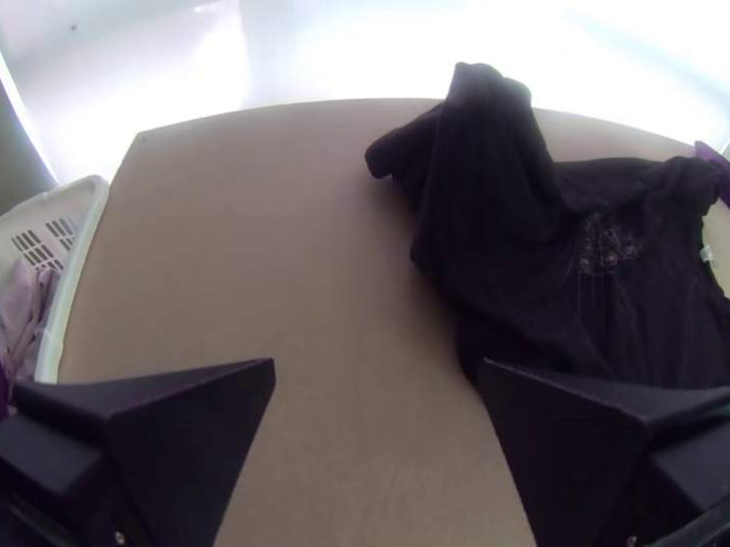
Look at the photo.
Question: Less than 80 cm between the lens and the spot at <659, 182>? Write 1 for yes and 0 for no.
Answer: 1

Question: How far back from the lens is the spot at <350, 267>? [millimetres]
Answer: 288 mm

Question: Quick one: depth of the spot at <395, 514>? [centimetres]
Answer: 18.8 cm

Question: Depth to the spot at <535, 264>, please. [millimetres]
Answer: 275 mm

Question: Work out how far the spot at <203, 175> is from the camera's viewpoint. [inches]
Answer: 13.7 in

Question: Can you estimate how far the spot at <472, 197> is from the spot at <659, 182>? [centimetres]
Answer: 34.1 cm

